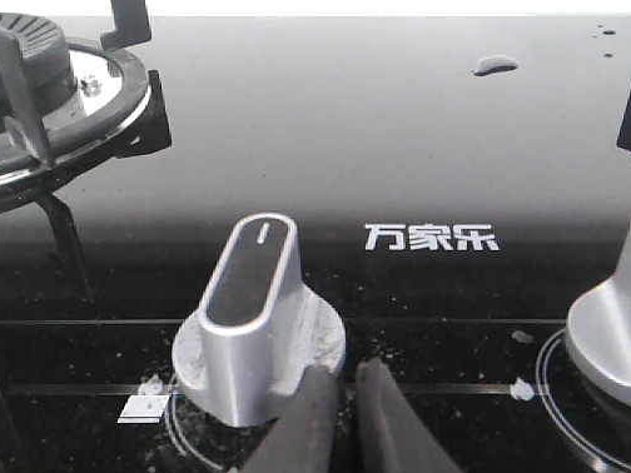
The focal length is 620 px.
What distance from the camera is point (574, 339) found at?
0.155m

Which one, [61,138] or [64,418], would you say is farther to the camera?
[61,138]

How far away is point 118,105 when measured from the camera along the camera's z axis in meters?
0.315

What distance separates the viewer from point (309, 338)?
6.08 inches

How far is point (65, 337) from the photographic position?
194 millimetres

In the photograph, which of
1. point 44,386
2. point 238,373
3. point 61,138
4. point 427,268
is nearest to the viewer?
point 238,373

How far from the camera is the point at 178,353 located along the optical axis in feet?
0.500

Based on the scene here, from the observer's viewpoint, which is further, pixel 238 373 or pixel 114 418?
pixel 114 418

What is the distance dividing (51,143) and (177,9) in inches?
12.13

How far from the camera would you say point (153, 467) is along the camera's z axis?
0.505 feet

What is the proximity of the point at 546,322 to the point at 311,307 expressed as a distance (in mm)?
77

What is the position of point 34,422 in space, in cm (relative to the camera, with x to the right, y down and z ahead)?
(-7.4, 4.9, 16.8)

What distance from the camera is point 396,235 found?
22.8cm

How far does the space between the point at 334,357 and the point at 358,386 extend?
56 mm

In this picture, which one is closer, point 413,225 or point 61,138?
point 413,225

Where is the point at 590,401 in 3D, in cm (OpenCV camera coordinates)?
(7.3, 4.4, 16.1)

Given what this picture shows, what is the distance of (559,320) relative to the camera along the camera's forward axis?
186mm

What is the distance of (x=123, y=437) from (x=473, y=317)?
0.106m

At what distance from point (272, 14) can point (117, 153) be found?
0.974 feet

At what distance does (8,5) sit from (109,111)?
12.32 inches

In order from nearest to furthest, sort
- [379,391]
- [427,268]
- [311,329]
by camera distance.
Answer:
1. [379,391]
2. [311,329]
3. [427,268]

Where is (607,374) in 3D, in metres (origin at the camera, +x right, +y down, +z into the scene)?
(0.070, 0.033, 0.145)

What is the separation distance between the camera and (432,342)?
18.2 cm
